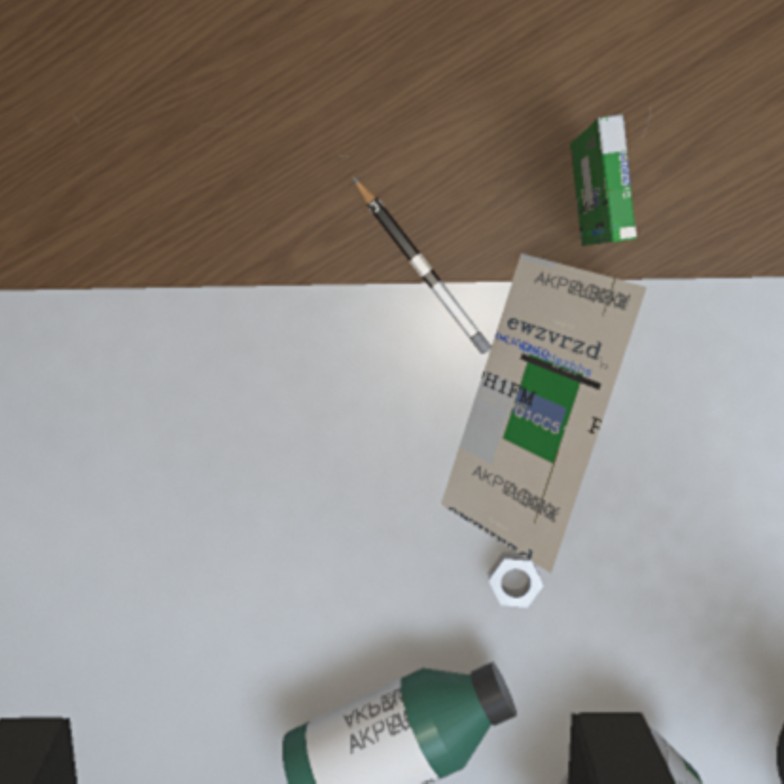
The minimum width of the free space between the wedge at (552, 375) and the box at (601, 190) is 14 mm.
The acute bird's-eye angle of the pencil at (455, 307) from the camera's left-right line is 52 degrees.
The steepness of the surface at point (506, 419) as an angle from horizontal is 48 degrees.
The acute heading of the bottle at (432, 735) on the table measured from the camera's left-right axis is 27 degrees.
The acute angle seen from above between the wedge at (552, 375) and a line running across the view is 73 degrees.
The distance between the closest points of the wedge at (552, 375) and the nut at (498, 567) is 12 mm.
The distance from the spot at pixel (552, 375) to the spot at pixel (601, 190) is 101 mm.
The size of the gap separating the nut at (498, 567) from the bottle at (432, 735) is 30 mm.
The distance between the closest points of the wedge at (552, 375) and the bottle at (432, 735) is 68 mm.
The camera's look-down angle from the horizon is 81 degrees.
